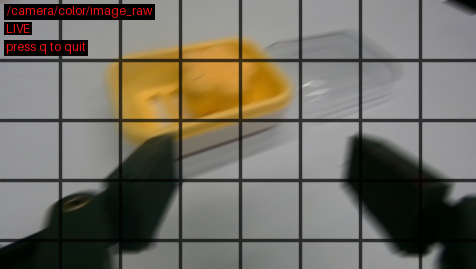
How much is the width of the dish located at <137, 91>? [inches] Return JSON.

{"result_in": 5.0}

